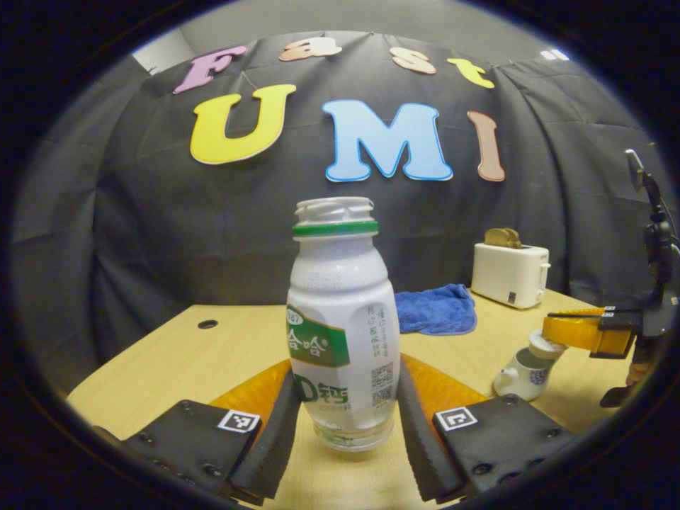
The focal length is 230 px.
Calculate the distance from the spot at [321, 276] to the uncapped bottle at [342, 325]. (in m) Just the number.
0.024
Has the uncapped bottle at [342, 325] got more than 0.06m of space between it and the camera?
Yes.
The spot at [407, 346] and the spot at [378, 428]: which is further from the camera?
spot at [407, 346]
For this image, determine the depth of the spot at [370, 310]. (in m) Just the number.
0.092
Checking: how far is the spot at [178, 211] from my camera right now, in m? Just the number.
0.548
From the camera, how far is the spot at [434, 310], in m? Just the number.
0.479
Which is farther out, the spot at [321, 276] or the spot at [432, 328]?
spot at [432, 328]
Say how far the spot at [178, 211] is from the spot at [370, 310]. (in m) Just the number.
0.700
